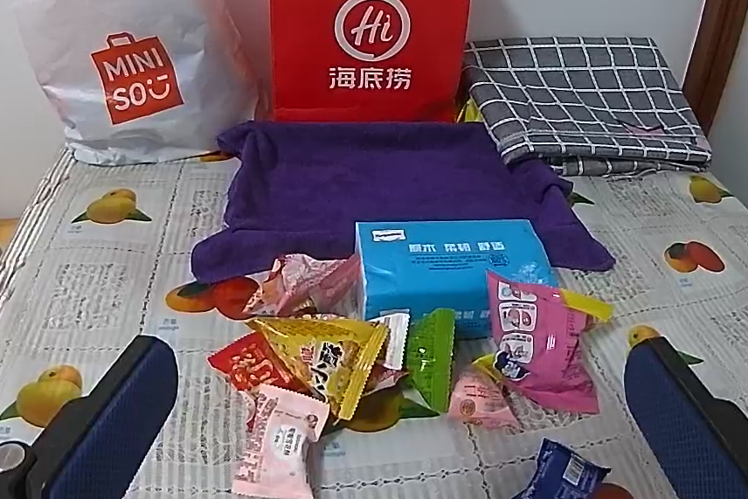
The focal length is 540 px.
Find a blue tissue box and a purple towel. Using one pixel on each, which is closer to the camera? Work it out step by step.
Blue tissue box: at (419, 265), depth ≈ 41.1 cm
Purple towel: at (307, 182), depth ≈ 59.0 cm
Depths: 41.1 < 59.0
Answer: blue tissue box
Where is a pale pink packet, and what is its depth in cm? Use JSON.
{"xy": [273, 466], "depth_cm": 30.1}
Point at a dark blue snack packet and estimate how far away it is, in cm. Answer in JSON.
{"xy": [564, 481], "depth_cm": 30.4}
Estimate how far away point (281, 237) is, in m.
0.46
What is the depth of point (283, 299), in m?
0.39
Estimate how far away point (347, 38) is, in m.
0.59
